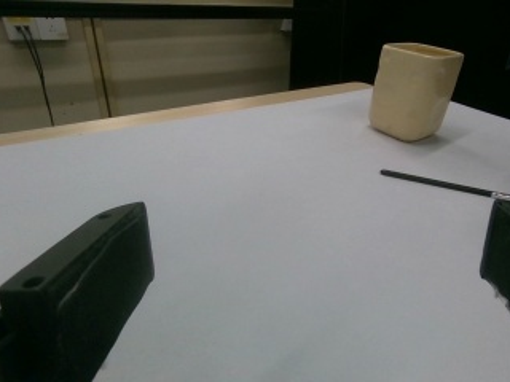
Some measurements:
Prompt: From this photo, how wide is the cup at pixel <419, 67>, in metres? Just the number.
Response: 0.09

